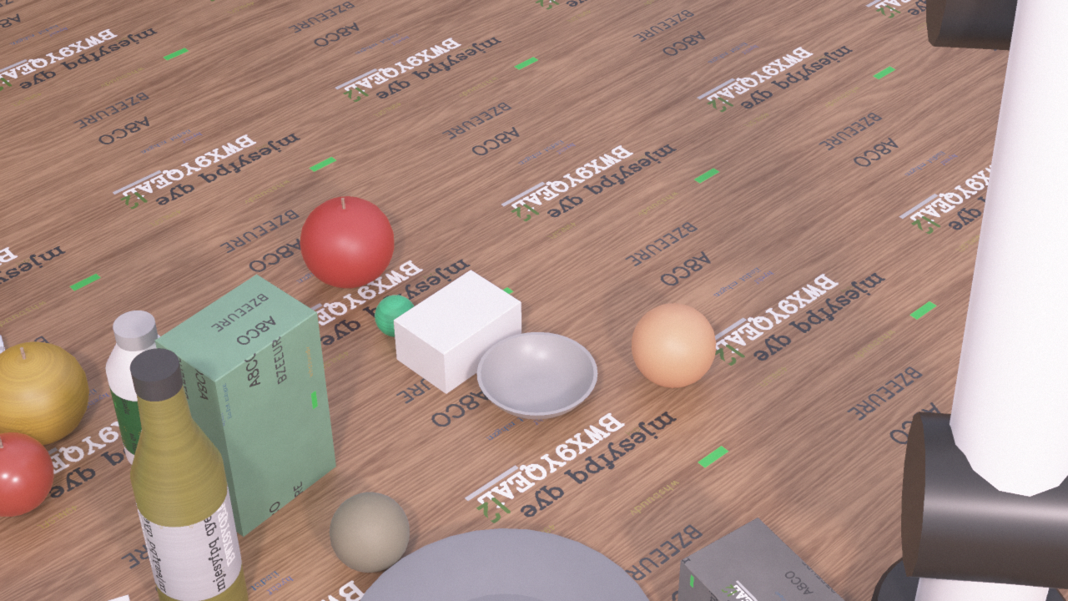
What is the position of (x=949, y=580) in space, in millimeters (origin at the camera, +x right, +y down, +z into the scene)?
(263, 177, 1084)

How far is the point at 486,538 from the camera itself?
4.017 feet

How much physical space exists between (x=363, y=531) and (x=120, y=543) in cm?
19.3

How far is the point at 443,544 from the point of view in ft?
4.00

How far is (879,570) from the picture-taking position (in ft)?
4.01

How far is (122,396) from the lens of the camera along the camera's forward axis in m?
1.25

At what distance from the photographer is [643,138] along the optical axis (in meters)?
1.62

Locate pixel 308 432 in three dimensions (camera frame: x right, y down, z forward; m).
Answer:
(-0.165, 0.097, 1.256)

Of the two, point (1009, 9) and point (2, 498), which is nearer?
point (1009, 9)

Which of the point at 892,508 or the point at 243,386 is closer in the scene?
the point at 243,386

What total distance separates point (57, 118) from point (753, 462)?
30.58 inches

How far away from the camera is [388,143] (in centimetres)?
161.8

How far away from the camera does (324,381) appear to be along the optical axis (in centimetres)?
124.3

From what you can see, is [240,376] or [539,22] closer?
[240,376]

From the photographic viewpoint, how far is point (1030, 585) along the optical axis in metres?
1.05

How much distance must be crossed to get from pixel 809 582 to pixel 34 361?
1.956ft

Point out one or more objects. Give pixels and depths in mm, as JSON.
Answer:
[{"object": "bowl", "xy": [536, 375], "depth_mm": 1372}, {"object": "ball", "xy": [370, 532], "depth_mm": 1189}]

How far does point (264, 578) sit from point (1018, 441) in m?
0.54
